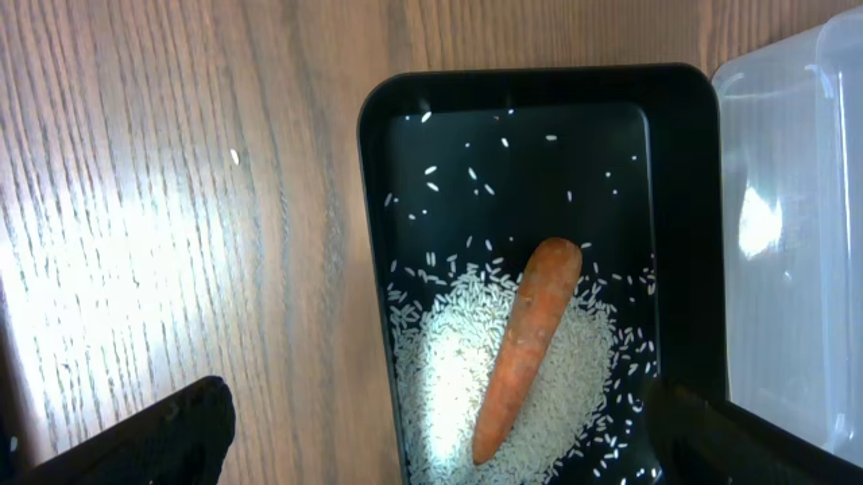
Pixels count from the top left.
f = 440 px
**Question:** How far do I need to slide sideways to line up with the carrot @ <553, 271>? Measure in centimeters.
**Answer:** Right: 6.1 centimetres

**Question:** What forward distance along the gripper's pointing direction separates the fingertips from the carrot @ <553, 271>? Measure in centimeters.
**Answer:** 12.3 centimetres

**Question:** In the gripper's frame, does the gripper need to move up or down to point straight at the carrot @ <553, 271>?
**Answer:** Down

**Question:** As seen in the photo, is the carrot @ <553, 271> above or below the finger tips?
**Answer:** Above

